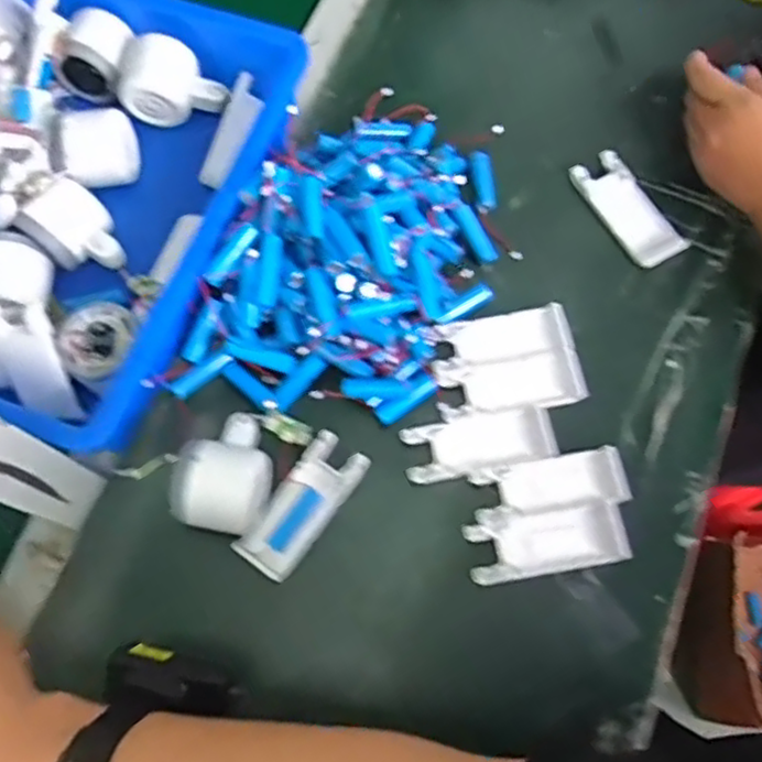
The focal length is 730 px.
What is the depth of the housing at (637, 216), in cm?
58.9
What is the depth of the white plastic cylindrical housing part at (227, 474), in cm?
50.1
